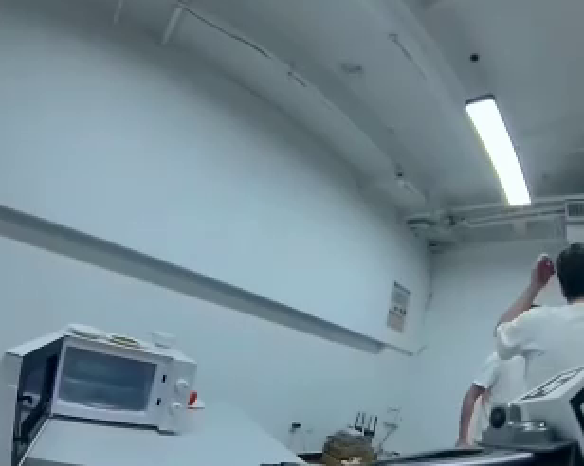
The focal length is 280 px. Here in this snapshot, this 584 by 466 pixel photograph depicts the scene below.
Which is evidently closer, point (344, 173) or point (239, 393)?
point (239, 393)

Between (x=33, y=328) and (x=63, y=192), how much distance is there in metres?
0.880

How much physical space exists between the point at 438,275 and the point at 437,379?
1.535 metres

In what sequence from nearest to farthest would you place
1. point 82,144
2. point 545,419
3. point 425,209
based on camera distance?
point 545,419 → point 82,144 → point 425,209

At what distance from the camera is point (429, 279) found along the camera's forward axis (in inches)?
159.92

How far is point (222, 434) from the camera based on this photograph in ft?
2.801

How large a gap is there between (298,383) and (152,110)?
2.616m

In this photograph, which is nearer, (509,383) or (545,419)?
(545,419)

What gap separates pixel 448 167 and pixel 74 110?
3387mm

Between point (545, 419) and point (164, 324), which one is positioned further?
point (164, 324)

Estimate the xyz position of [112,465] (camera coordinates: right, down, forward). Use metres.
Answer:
(-0.430, 0.507, 0.447)

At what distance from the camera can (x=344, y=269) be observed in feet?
9.563

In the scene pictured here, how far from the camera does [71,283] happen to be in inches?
62.52

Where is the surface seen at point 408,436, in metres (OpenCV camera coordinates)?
(1.610, 2.585, 2.977)

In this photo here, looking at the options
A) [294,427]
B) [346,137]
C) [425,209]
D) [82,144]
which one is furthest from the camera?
[425,209]

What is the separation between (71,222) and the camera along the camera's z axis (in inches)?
60.99

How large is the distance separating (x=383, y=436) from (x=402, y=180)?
3.189 metres

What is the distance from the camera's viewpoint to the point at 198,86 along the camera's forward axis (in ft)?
7.415

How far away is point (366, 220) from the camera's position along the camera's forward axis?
3279 millimetres

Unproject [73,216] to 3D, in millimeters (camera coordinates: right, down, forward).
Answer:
(-1331, -179, 1564)

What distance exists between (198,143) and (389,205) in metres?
2.410

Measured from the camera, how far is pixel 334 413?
2.685 meters

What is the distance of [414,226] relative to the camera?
378.7 cm
